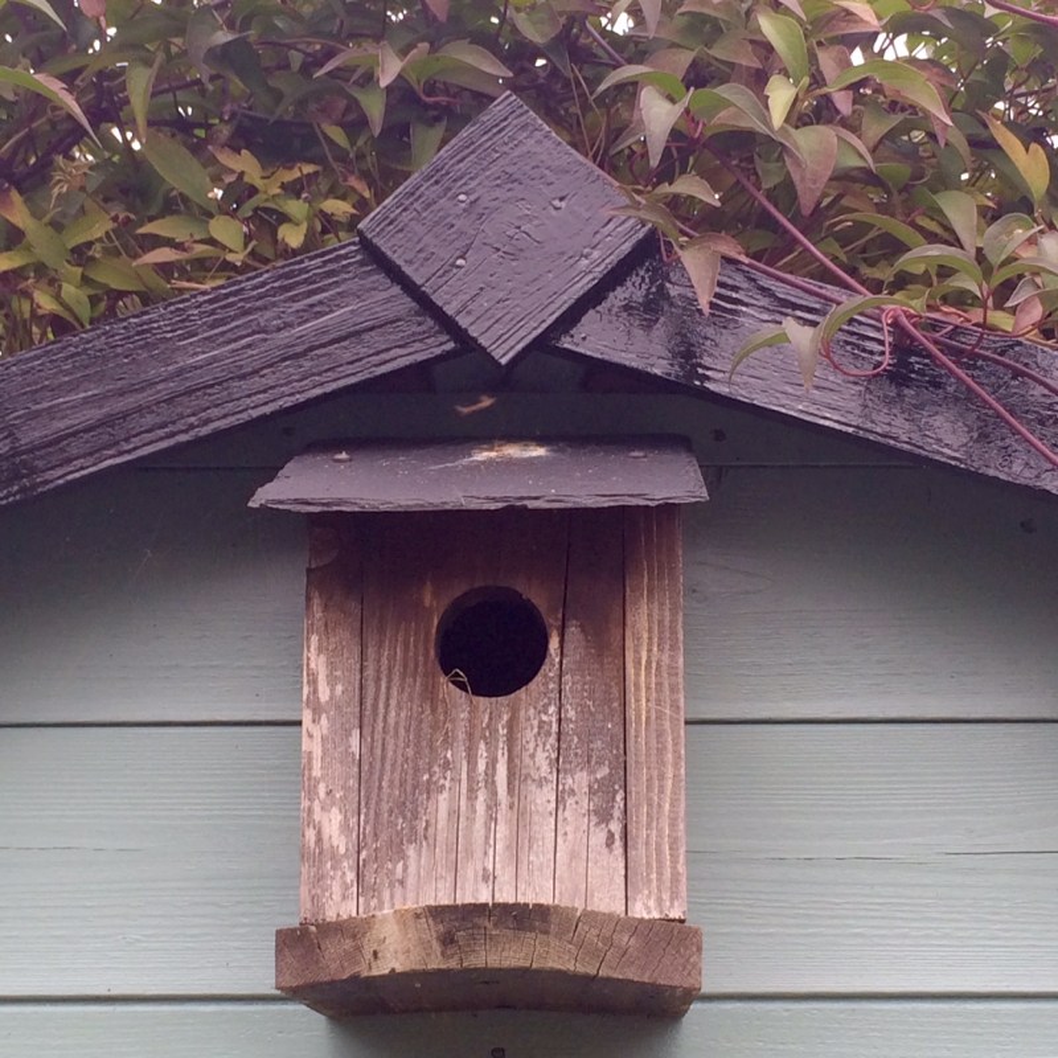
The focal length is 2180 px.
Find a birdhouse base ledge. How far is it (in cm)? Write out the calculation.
Location: (489, 959)
Endpoints: (275, 959), (700, 959)
Apparent span = 700 - 275 = 425 px
True span: about 14.9 cm
Distance = focal length * true span / apparent span = 2180 * 14.9 / 425 = 76.4 cm
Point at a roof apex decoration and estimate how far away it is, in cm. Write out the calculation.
Location: (504, 229)
Endpoints: (374, 253), (626, 203)
Apparent span = sqrt((626 - 374)^2 + (253 - 203)^2) = 257 px
True span: about 9.9 cm
Distance = focal length * true span / apparent span = 2180 * 9.9 / 257 = 84.0 cm
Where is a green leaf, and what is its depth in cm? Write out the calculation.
Location: (895, 83)
Endpoints: (840, 73), (943, 102)
Apparent span = sqrt((943 - 840)^2 + (102 - 73)^2) = 107 px
True span: about 4.2 cm
Distance = focal length * true span / apparent span = 2180 * 4.2 / 107 = 85.6 cm
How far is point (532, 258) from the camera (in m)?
0.84
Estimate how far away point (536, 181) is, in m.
0.84
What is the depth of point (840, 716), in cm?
88.5
